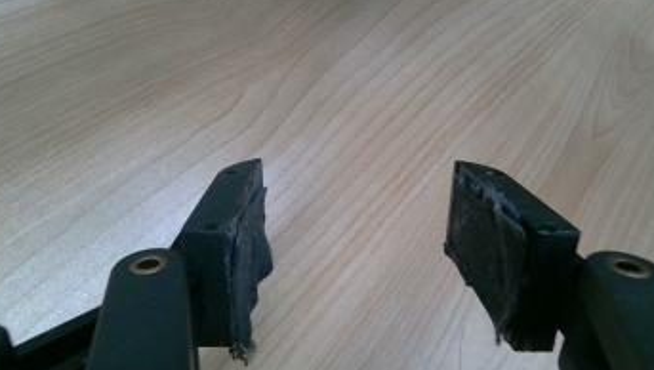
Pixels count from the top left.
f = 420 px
In terms of depth, which comes first from the camera: the surface at [65, 338] or the surface at [420, 41]? Use a full sentence.
Comparing the surface at [65, 338] and the surface at [420, 41], the smaller distance from the camera belongs to the surface at [65, 338].
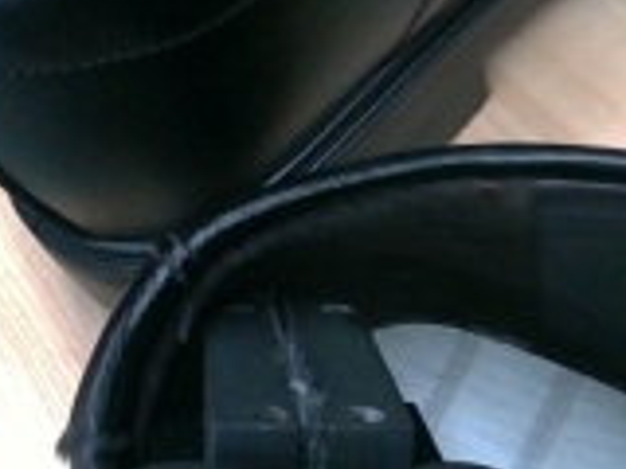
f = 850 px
In terms of depth, which comes first from the camera: the surface at [401, 29] or the surface at [283, 25]? Use a full sentence.
Comparing the surface at [401, 29] and the surface at [283, 25], the smaller distance from the camera belongs to the surface at [283, 25].
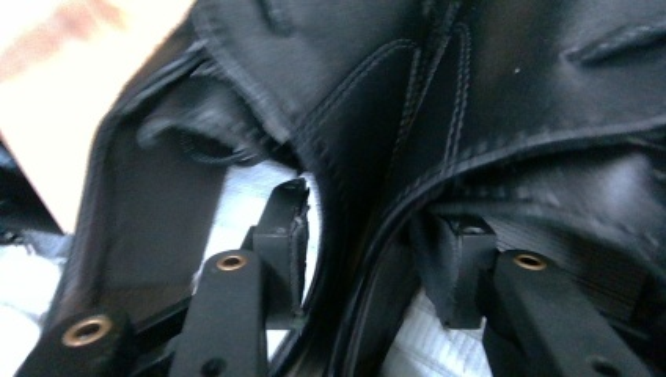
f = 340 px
In terms of depth, which comes first from the camera: the surface at [291, 109] or the surface at [226, 352]? Use a full sentence.
Comparing the surface at [291, 109] and the surface at [226, 352], the smaller distance from the camera belongs to the surface at [226, 352].
